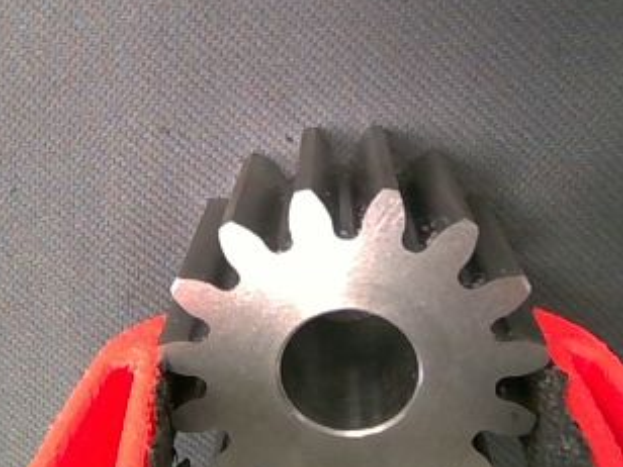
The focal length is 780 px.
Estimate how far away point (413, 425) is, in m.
0.08
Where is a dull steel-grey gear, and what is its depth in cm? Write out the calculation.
Position in the image: (375, 350)
Edge pixels: (220, 450), (490, 215)
Span in pixels = √((490 - 220)² + (450 - 215)²) = 358 px
Actual span ≈ 4.1 cm
Distance from the camera = focal length × actual span / span in pixels = 780 × 4.1 / 358 = 8.9 cm
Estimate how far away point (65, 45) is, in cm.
10.0
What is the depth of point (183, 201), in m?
0.11
